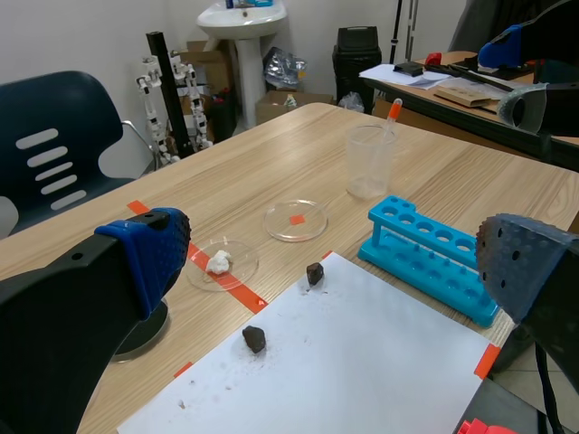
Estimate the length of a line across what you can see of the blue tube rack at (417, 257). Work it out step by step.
Real size ≈ 7.5 cm
Opposite edges: (419, 288), (453, 228)
Size in pixels = sqrt((453 - 419)^2 + (288 - 228)^2) = 69 px
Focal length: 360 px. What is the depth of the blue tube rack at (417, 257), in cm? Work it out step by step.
Distance from the camera = focal length * real size / size in pixels = 360 * 7.5 / 69 = 39.1 cm
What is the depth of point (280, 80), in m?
2.47
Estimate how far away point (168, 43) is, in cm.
197.3
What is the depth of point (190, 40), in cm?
211.0
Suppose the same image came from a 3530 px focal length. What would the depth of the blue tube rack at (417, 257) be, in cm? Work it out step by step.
Distance from the camera = focal length * real size / size in pixels = 3530 * 7.5 / 69 = 383.7 cm
